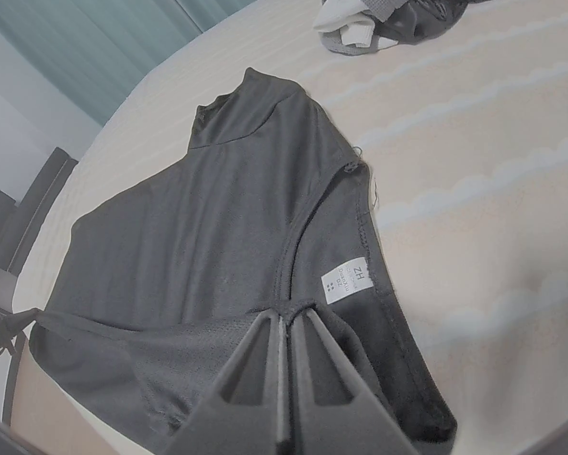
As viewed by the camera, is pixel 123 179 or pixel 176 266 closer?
pixel 176 266

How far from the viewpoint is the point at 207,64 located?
57.2 cm

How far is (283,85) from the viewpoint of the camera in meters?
0.273

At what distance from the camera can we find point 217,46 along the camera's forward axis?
64.1 centimetres

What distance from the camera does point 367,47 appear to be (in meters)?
0.240

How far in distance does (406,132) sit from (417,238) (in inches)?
3.57

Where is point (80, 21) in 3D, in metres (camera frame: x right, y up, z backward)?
(-1.527, 1.425, -1.082)

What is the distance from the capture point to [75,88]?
164.5cm

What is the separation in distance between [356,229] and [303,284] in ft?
0.165

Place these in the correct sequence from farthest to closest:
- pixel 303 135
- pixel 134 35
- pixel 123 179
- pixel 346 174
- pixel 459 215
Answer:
pixel 134 35 > pixel 123 179 > pixel 303 135 > pixel 346 174 > pixel 459 215

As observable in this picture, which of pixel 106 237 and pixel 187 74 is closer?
pixel 106 237

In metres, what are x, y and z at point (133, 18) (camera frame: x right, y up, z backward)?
(-1.034, 1.353, -1.130)

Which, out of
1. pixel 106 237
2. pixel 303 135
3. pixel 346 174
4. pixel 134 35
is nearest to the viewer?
pixel 346 174

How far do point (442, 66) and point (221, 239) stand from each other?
26.7 centimetres

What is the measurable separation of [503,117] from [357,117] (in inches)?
4.95

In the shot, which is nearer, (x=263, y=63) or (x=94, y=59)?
(x=263, y=63)

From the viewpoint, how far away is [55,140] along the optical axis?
1691 mm

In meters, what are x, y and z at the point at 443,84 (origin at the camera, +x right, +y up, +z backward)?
(0.147, 0.123, -0.175)

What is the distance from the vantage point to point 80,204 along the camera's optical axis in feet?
1.858

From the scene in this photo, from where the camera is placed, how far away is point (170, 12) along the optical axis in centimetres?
111.3

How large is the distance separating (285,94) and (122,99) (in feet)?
7.679

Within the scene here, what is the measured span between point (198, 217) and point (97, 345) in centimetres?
20.0

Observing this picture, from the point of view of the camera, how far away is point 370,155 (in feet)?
0.615
